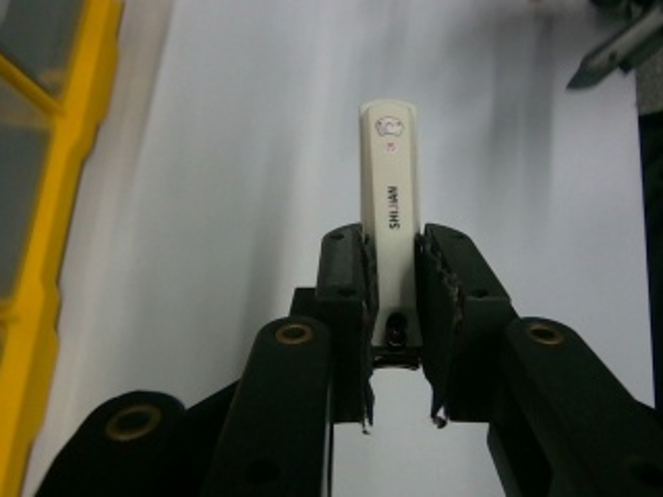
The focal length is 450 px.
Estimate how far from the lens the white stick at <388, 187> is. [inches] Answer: About 3.7 inches from the camera.
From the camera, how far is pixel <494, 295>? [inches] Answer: The camera is 2.9 inches from pixel <494, 295>.
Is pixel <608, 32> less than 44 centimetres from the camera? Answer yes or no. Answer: yes
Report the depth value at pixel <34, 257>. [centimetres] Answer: Close to 25.5 centimetres.
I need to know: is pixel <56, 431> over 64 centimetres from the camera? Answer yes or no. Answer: no
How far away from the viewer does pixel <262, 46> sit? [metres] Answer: Roughly 0.310 metres.
